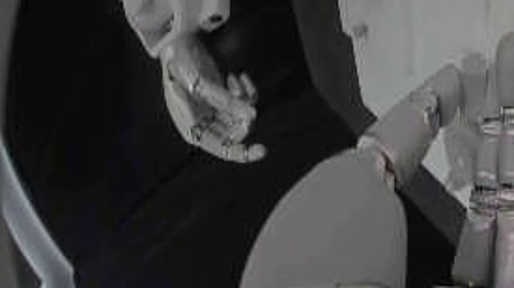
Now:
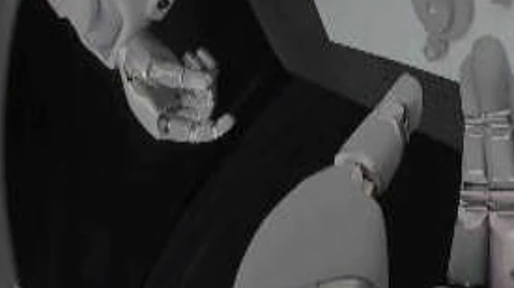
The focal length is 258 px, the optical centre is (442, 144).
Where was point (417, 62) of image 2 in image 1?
[438, 175]
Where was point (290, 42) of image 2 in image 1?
[326, 74]
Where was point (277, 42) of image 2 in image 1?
[314, 64]
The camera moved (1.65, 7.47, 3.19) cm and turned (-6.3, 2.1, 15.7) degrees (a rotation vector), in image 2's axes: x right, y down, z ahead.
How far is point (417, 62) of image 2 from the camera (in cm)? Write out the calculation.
Match in image 1: (438, 175)
Lens distortion: too large to triangulate
Estimated depth: about 29.4 cm
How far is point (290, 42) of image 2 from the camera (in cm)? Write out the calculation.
Match in image 1: (326, 74)
Lens distortion: too large to triangulate
Estimated depth: about 49.6 cm
